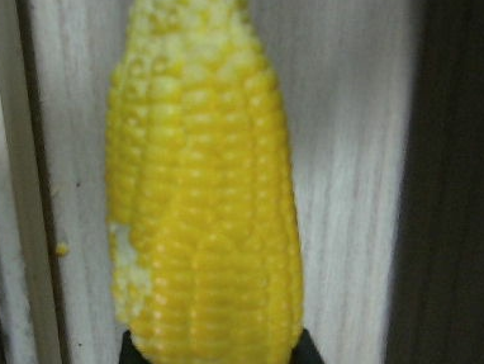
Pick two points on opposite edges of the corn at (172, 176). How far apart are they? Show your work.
Real span ≈ 4.0 cm
Edge pixels: (106, 182), (289, 168)
Apparent span = √((289 - 106)² + (182 - 168)²) = 184 px
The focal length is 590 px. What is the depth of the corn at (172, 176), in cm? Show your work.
Depth = focal length × real span / apparent span = 590 × 4.0 / 184 = 12.8 cm
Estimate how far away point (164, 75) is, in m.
0.118
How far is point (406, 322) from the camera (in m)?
0.236
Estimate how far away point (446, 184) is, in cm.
21.4
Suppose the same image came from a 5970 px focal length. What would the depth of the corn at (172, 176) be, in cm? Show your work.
Depth = focal length × real span / apparent span = 5970 × 4.0 / 184 = 129.8 cm
